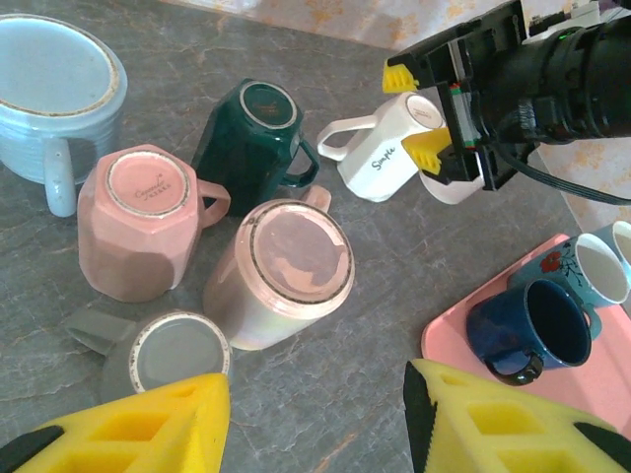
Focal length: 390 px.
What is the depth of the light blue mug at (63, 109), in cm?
28.7
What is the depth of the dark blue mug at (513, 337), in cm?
39.3
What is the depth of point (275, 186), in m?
0.35
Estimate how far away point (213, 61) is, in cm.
45.3
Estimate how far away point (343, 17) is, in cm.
55.9
